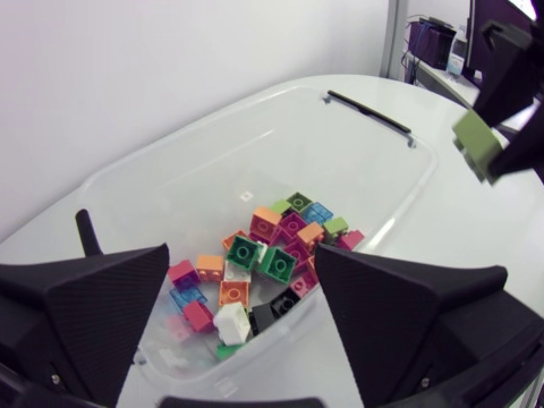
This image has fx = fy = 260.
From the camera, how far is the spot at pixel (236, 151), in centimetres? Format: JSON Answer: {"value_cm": 26.8}
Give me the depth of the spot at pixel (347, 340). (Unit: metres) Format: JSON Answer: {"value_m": 0.081}
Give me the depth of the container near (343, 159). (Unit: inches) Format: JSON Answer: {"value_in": 11.8}
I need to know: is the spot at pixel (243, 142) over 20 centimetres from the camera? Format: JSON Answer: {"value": true}
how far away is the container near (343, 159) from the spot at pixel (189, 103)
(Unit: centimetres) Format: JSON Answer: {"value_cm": 40.7}
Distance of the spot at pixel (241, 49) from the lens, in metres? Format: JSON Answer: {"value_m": 0.557}
